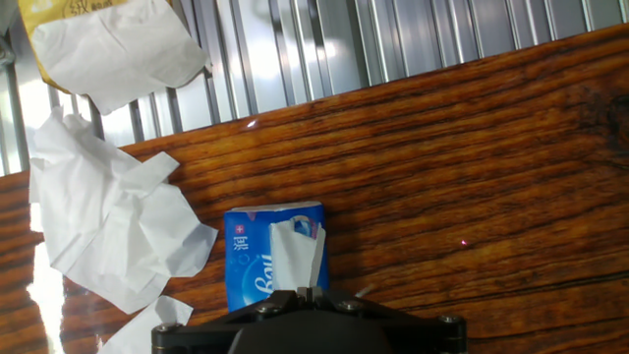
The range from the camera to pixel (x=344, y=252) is 45 centimeters.
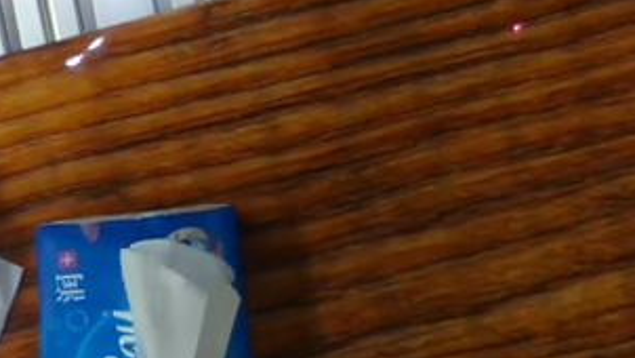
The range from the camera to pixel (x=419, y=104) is 49 centimeters.
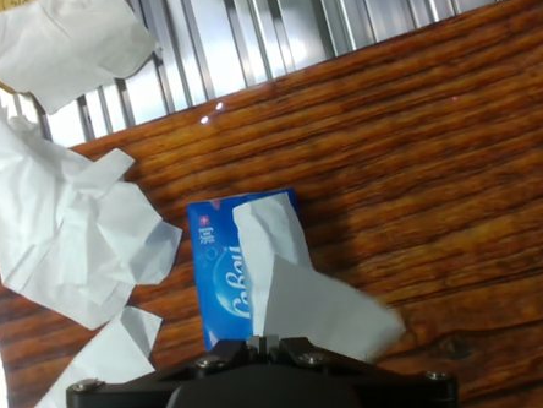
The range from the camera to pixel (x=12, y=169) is 49 centimeters.
